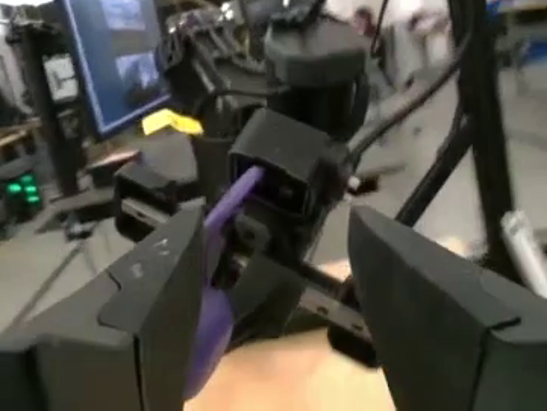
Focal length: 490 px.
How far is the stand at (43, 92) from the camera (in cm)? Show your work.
Real size ≈ 39.4 cm
Opposite edges: (28, 23), (66, 196)
Size in pixels = √((66 - 28)² + (196 - 23)²) = 177 px
Depth = focal length · real size / size in pixels = 490 · 39.4 / 177 = 109.1 cm
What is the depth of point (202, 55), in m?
0.500
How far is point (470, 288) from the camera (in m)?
0.066
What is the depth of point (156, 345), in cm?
6.4
